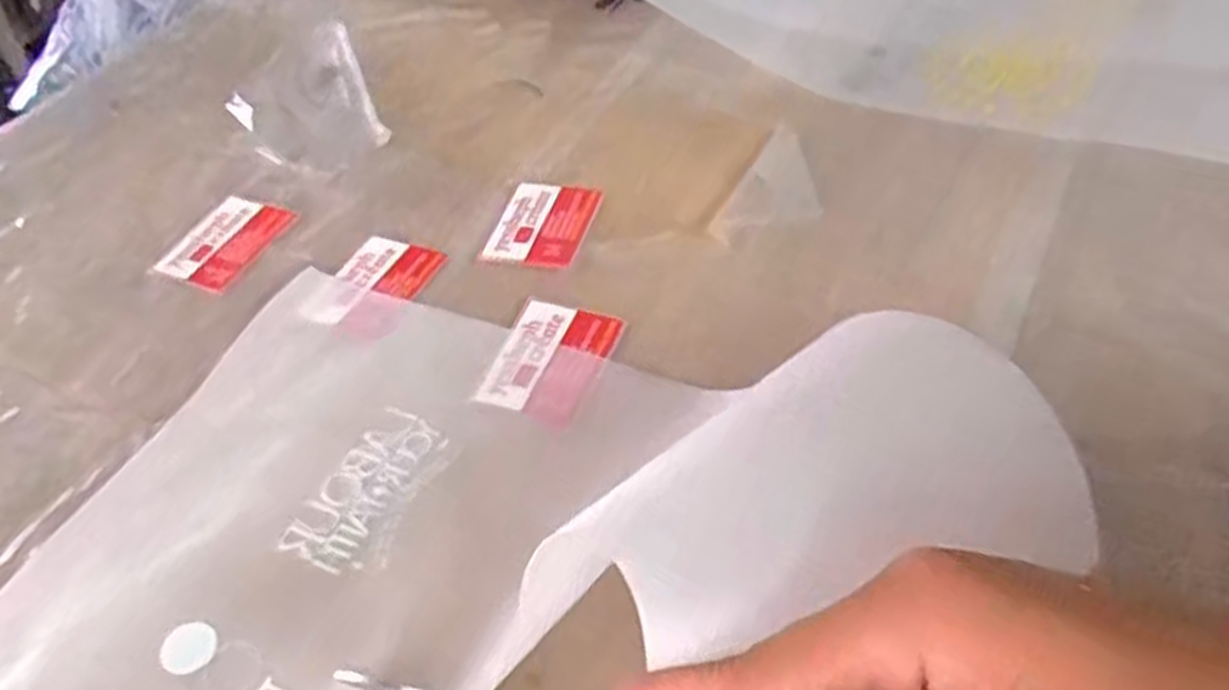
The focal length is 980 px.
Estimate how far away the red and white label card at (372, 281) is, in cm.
38.4
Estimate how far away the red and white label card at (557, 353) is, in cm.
34.9
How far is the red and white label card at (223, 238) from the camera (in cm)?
41.2
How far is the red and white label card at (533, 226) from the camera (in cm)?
40.0
